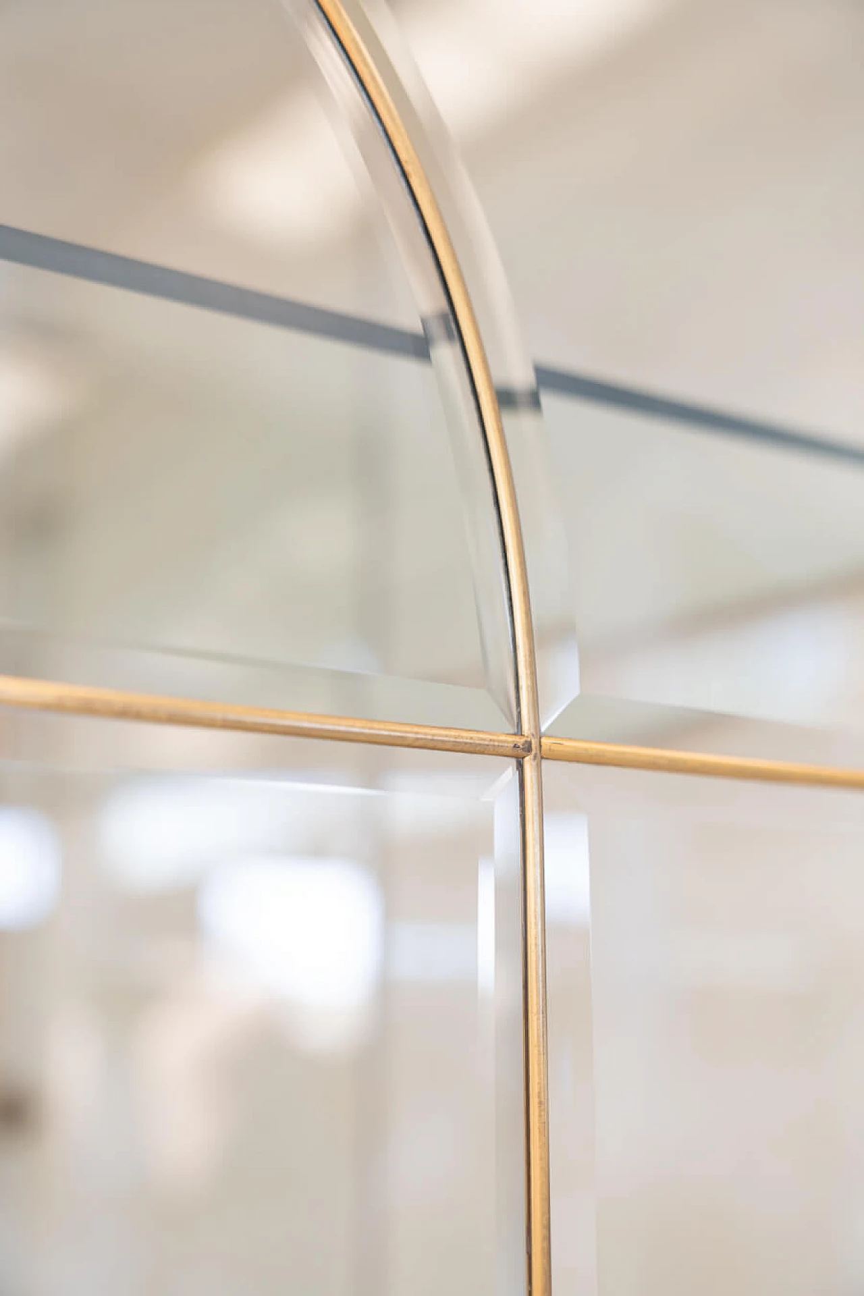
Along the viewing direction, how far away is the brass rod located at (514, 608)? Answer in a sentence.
Its depth is about 41.1 centimetres.
